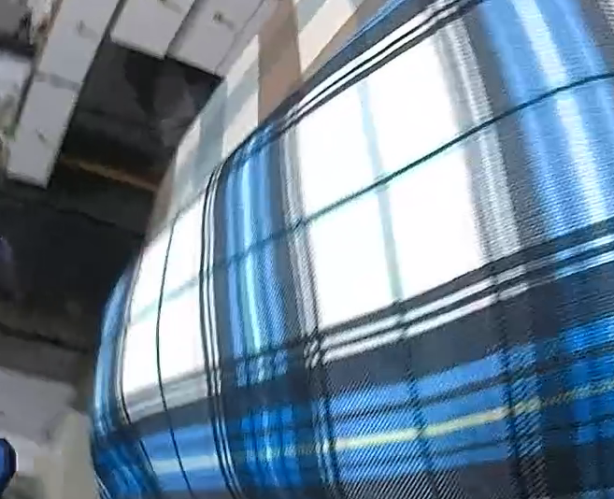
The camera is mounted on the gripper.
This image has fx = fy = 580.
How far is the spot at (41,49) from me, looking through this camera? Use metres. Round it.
1.3 m, roughly.
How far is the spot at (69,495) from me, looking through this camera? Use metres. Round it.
0.5 m, roughly.
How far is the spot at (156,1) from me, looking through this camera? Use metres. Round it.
1.3 m, roughly.
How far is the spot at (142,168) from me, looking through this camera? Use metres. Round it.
1.9 m, roughly.
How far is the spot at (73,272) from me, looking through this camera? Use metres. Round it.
2.0 m, roughly.
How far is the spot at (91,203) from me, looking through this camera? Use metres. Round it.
1.8 m, roughly.
